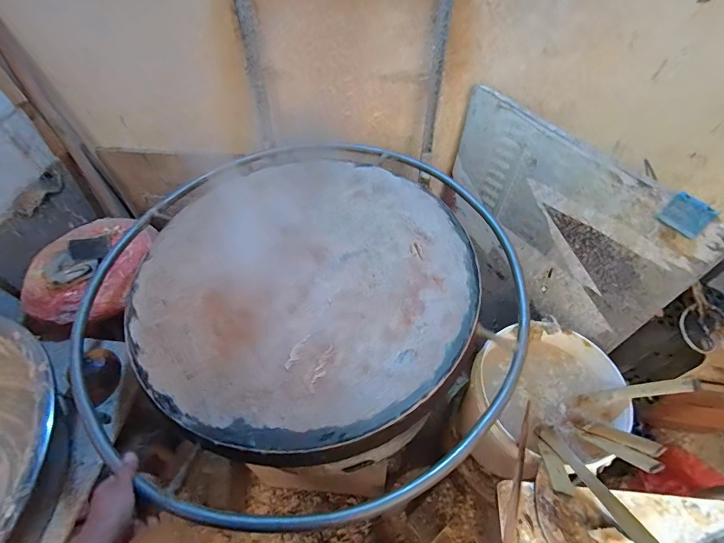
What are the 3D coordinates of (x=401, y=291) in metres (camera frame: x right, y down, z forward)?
(0.071, 0.035, 0.653)

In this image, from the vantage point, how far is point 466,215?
1.097 meters

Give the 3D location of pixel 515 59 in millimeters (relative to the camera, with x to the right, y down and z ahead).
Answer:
(351, -486, 841)

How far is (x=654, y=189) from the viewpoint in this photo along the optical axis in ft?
2.154

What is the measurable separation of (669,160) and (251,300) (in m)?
1.113

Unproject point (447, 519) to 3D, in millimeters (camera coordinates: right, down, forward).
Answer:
(215, 621, 918)

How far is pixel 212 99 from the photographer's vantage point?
113.1cm

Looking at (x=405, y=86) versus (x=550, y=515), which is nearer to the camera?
(x=550, y=515)

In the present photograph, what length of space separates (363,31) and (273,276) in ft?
2.039

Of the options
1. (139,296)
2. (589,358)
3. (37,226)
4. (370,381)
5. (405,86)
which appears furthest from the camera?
(37,226)

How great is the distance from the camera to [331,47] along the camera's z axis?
88.6 centimetres

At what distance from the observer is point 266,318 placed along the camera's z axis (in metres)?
0.622

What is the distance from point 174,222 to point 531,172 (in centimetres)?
80.9

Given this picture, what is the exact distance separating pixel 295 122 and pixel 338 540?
4.082 ft

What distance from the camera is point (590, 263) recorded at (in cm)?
81.7

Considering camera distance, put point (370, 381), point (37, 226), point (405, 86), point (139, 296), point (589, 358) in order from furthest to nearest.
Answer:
point (37, 226), point (405, 86), point (589, 358), point (139, 296), point (370, 381)

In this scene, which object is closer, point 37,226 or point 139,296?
point 139,296

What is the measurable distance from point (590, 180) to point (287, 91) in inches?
29.32

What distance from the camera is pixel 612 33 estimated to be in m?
0.777

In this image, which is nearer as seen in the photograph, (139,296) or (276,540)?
(139,296)

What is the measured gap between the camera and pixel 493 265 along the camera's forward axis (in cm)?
108.9

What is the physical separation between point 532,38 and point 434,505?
113.2 cm

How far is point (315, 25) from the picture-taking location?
0.848m
